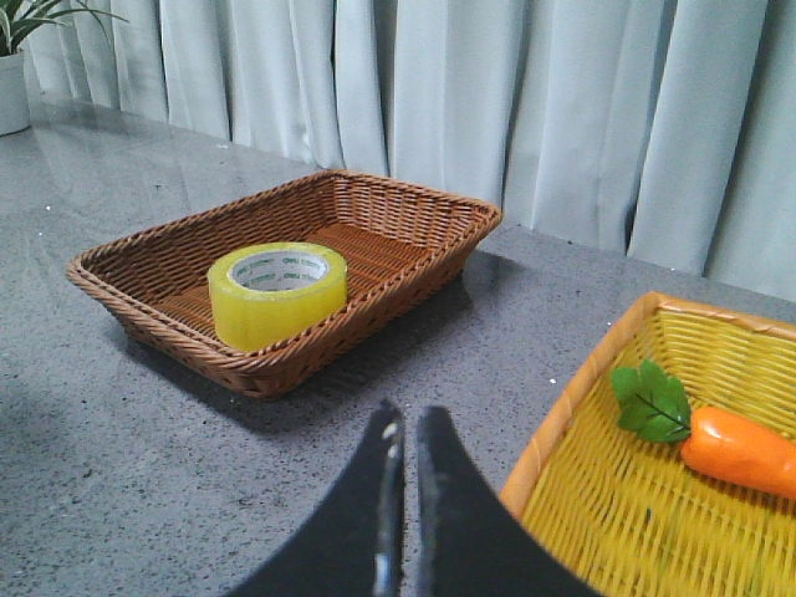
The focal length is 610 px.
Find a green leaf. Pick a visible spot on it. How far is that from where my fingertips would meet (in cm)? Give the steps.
Where the fingertips would meet: pixel (406, 450), depth ≈ 11.7 cm
Green leaf: pixel (651, 397), depth ≈ 37.9 cm
Forward = object depth − fingertip depth = 37.9 − 11.7 = 26.2 cm
Right of the fingertips ≈ 15.3 cm
Down from the fingertips ≈ 3.7 cm
Straight-line distance = √(forward² + right² + down²) = √(26.2² + 15.3² + 3.7²) = 30.6 cm
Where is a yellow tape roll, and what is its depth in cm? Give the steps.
Location: (264, 311)
Edges: (211, 304), (345, 284)
Apparent size = √((345 − 211)² + (304 − 284)²) = 135 px
Actual size ≈ 10.4 cm
Distance = focal length × actual size ÷ apparent size = 610 × 10.4 ÷ 135 = 47.0 cm
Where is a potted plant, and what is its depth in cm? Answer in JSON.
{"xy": [23, 18], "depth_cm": 102.5}
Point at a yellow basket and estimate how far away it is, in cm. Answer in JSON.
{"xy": [639, 525], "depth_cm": 33.7}
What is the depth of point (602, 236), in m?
0.671
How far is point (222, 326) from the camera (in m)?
0.471
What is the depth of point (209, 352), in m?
0.387
